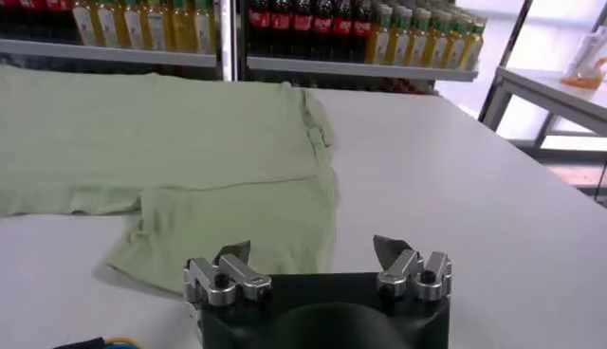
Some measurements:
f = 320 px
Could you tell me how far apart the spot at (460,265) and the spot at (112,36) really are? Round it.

Straight line: 119 cm.

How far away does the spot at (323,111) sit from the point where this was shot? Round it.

Approximately 54 cm.

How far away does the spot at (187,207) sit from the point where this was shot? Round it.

Roughly 30 cm.

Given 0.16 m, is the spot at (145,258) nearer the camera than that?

Nope.

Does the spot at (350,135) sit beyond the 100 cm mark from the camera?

Nope.

